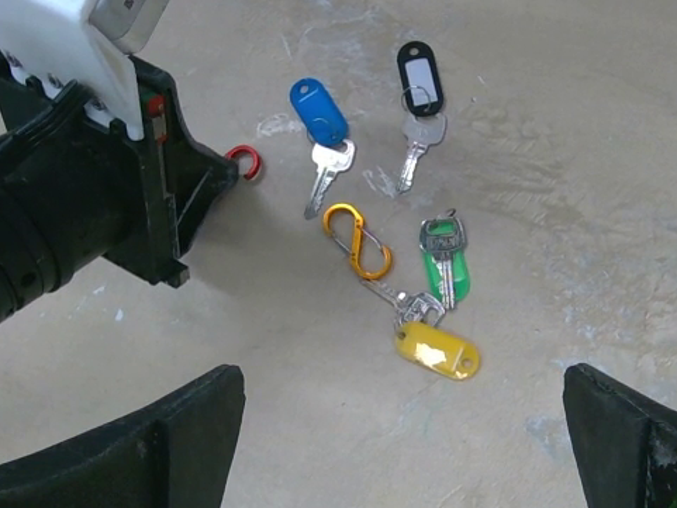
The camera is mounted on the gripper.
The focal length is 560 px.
Q: how far forward must the claw go to be level with the blue key located at [314, 104]
Answer in cm. Roughly is fine. Say it as you would aloud.
A: twenty-three centimetres
Q: How much lateral travel brings the tool tip in line with the blue key located at [314, 104]? Answer in cm. Roughly is fine. Say it as you would aloud.
A: five centimetres left
Q: The yellow key located at [432, 348] is on the left or the right of the end effector?
A: right
Q: How far must the end effector move forward until its tips are level with the yellow key located at [432, 348]? Answer in cm. Roughly is fine. Say it as you would aloud.
A: ten centimetres
